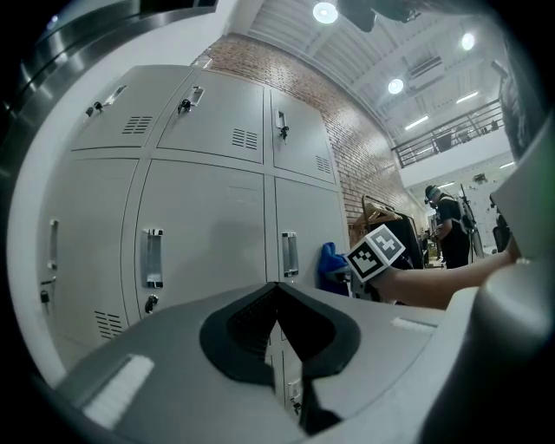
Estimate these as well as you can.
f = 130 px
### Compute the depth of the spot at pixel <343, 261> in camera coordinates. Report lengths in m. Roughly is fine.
Around 0.30 metres.

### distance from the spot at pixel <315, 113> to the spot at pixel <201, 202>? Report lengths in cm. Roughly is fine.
Around 66 centimetres.

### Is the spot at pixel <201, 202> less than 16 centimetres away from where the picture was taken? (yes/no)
No.

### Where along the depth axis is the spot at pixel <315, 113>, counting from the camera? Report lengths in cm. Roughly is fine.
It's about 53 centimetres away.

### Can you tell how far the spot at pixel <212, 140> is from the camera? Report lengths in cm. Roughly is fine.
About 27 centimetres from the camera.

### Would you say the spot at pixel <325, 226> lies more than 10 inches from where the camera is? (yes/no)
Yes.

